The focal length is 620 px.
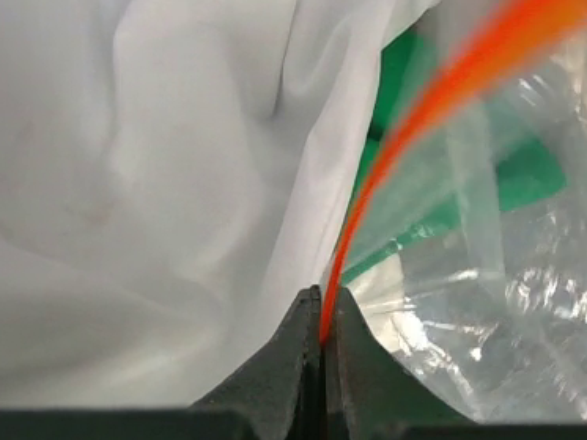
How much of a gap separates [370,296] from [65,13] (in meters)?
0.175

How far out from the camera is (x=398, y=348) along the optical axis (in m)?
0.306

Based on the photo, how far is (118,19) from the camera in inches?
8.54

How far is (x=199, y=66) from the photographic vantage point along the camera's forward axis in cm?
21.3

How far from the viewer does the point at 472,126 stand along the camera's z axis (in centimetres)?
26.5

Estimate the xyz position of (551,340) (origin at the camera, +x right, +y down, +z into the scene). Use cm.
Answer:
(12.5, 5.8, 29.1)

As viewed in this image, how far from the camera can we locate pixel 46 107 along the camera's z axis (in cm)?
20.4

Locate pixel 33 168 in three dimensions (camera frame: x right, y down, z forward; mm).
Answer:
(-82, -16, 200)

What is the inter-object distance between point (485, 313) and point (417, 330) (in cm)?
3.4

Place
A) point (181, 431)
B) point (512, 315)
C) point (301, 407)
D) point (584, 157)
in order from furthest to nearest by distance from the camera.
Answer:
1. point (512, 315)
2. point (584, 157)
3. point (301, 407)
4. point (181, 431)

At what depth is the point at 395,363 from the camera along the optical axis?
0.325 ft

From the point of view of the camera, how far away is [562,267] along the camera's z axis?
0.915 feet

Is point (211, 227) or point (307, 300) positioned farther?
point (211, 227)

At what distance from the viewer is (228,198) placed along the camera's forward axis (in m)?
0.213

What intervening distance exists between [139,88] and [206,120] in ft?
0.079

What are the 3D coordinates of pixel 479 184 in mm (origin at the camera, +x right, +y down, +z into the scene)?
(83, -16, 271)

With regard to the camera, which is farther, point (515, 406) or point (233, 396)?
point (515, 406)

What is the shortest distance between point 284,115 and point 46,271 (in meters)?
0.098

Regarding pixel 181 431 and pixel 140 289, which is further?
pixel 140 289

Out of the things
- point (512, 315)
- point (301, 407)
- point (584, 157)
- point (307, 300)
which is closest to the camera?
point (301, 407)

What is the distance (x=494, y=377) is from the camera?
0.993ft

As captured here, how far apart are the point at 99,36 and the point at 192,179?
0.191 ft

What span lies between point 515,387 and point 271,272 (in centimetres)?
17.4
